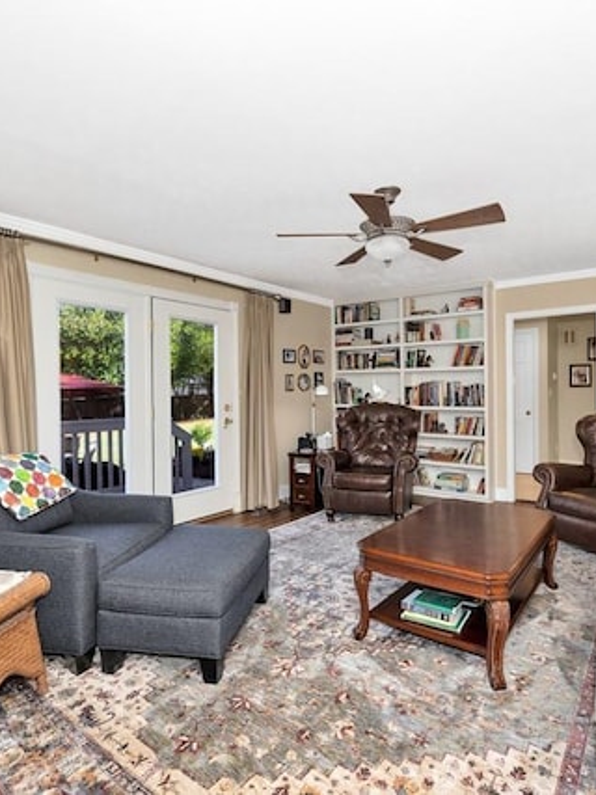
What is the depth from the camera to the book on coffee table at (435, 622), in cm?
221.9
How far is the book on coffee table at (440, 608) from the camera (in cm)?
228.5
